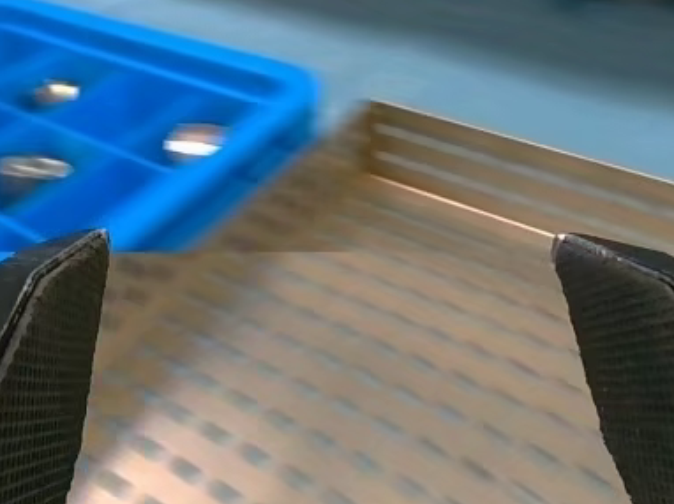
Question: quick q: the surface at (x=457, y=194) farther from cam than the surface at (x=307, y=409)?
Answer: yes

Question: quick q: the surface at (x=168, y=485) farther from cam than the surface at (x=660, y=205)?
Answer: no

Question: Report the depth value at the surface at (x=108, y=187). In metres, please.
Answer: approx. 0.276 metres

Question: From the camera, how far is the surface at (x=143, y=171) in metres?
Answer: approx. 0.273 metres

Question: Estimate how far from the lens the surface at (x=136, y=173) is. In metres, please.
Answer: approx. 0.274 metres

